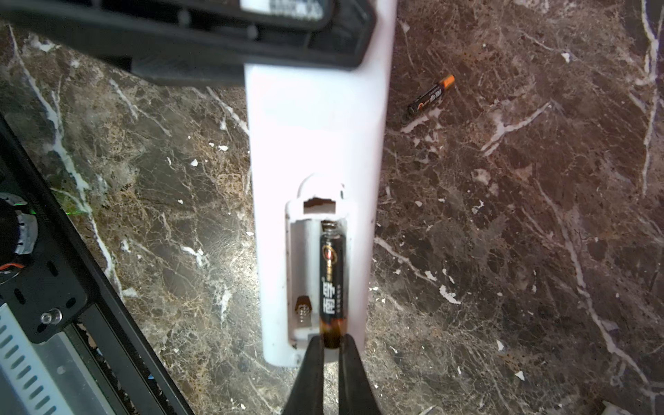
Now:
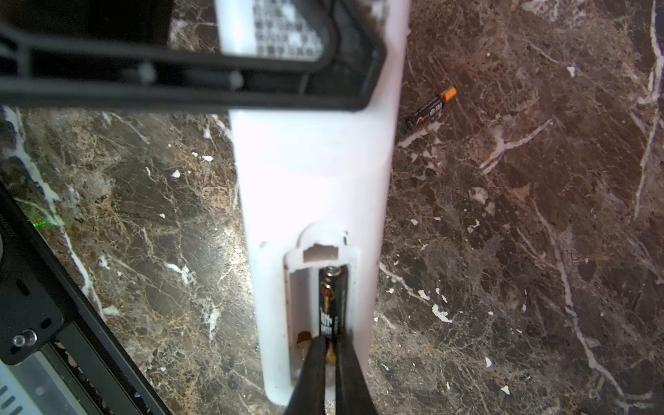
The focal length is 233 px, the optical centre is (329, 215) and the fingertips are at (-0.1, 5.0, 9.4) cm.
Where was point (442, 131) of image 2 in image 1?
[442, 116]
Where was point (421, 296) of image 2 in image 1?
[428, 277]
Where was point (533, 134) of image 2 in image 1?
[532, 117]
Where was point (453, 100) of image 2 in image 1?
[452, 88]
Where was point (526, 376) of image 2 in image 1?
[541, 361]
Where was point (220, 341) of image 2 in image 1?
[231, 323]
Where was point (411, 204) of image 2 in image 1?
[415, 187]
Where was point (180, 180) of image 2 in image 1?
[198, 168]
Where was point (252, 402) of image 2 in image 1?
[261, 385]
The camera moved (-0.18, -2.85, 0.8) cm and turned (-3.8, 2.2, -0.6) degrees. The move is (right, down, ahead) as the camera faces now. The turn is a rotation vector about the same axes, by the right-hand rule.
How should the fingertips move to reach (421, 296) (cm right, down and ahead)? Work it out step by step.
Same point in image 1: (428, 277)
Lens distortion: small
Without the rotation = (428, 277) rotated by (3.8, -2.2, 0.6) degrees = (416, 261)
Parallax in y = 261 − 296 = -35 px
Pixels from centre = 261 − 215 = 46 px
Depth = (focal length × move down − pixels from centre × move ahead) ÷ parallax = (233 × (-2.85) − 46 × 0.8) ÷ (-35) = (-664.05 − 36.8) ÷ (-35) = -700.85 ÷ (-35) = 20.0 cm
Right of the camera ≈ 7.9 cm
Down from the camera ≈ 6.5 cm
From the fingertips = (right, down, depth) − fingertips = (7.9, 6.5, 20.0) − (-0.1, 5.0, 9.4) = (8.0, 1.5, 10.6) cm
Would closing now pinch that exact spot? no
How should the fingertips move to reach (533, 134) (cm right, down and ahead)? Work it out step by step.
Same point in image 1: (532, 117)
Lens distortion: small
Without the rotation = (532, 117) rotated by (3.8, -2.2, 0.6) degrees = (524, 104)
Parallax in y = 104 − 134 = -30 px
Pixels from centre = 104 − 215 = -111 px
Depth = (focal length × move down − pixels from centre × move ahead) ÷ parallax = (233 × (-2.85) − (-111) × 0.8) ÷ (-30) = (-664.05 − (-88.8)) ÷ (-30) = -575.25 ÷ (-30) = 19.2 cm
Right of the camera ≈ 16.9 cm
Down from the camera ≈ -6.3 cm
From the fingertips = (right, down, depth) − fingertips = (16.9, -6.3, 19.2) − (-0.1, 5.0, 9.4) = (17.0, -11.3, 9.8) cm
Would closing now pinch that exact spot? no
